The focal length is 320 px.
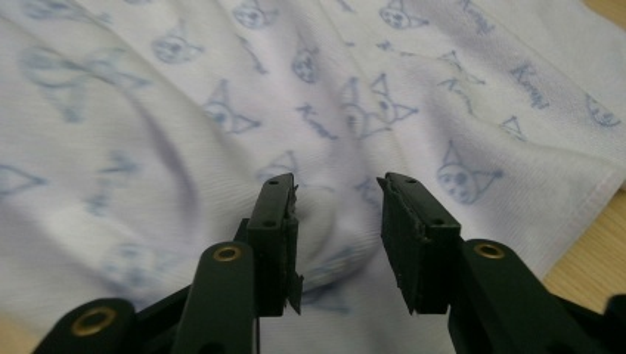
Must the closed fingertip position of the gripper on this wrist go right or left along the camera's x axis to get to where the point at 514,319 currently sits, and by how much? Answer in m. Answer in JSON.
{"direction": "right", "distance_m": 0.023}

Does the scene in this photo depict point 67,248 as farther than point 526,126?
No

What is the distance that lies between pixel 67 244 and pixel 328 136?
106 mm

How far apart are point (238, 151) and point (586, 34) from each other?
0.25 meters

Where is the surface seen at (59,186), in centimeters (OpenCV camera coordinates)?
(-8.5, 0.3, 10.7)

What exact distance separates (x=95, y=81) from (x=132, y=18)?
0.06 meters

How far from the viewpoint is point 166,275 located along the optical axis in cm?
9.4

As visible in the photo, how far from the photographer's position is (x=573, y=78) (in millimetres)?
197

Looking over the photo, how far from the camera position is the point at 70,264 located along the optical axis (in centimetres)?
9.4

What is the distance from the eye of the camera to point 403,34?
19.8 cm

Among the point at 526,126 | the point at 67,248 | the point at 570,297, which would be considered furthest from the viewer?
the point at 526,126

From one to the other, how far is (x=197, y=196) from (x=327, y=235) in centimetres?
4.8

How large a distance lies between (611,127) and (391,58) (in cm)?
13.0

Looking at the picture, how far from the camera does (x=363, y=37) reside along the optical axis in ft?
0.63

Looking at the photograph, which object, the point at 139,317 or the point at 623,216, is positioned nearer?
the point at 139,317

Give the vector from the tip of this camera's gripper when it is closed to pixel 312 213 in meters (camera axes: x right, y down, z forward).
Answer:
(-0.009, 0.007, 0.007)

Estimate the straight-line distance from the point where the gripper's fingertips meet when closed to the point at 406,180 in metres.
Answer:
0.03

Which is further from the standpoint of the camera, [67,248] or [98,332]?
[67,248]

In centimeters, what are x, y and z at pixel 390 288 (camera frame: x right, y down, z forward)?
(2.8, 4.1, 11.6)

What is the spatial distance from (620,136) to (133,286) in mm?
246

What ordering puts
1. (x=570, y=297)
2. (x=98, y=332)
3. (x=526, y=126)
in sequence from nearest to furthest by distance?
(x=98, y=332) < (x=570, y=297) < (x=526, y=126)

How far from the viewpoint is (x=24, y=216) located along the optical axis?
9.7cm

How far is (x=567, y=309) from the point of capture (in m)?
0.06

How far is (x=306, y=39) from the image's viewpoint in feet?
0.58

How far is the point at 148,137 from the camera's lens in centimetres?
12.5

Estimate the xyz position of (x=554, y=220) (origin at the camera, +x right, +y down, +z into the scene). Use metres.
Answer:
(0.104, 0.019, 0.137)

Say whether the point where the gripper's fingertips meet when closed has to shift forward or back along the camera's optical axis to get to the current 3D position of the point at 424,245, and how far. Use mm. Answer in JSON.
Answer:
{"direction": "back", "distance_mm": 40}
